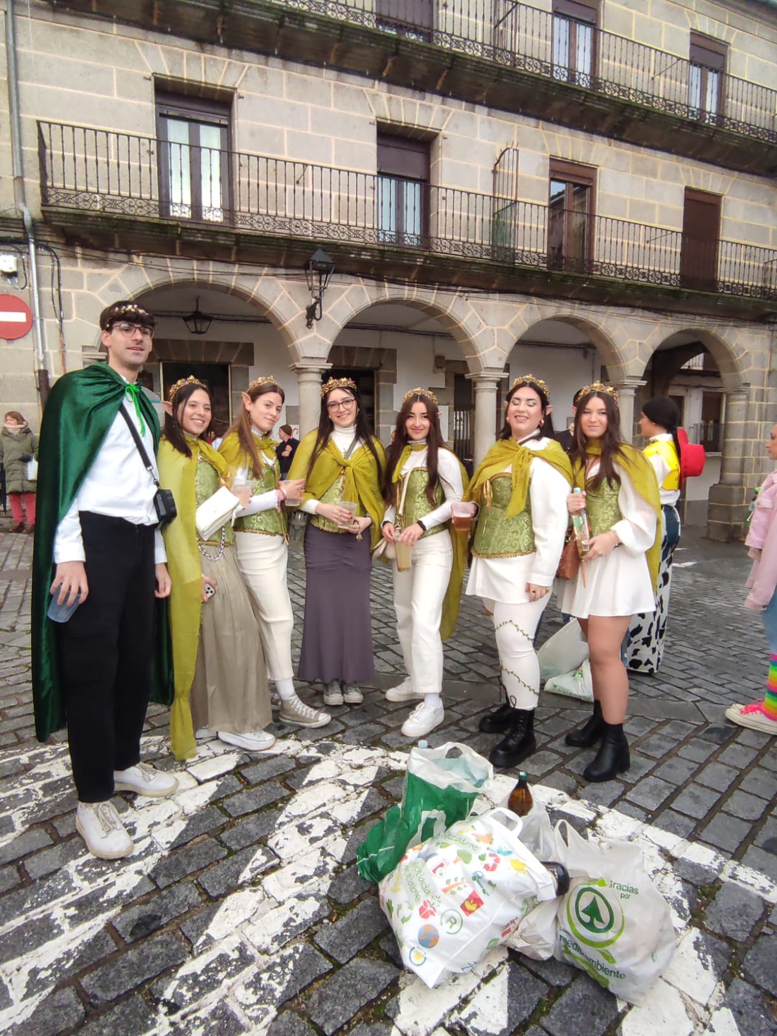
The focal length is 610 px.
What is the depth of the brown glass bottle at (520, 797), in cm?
210.5
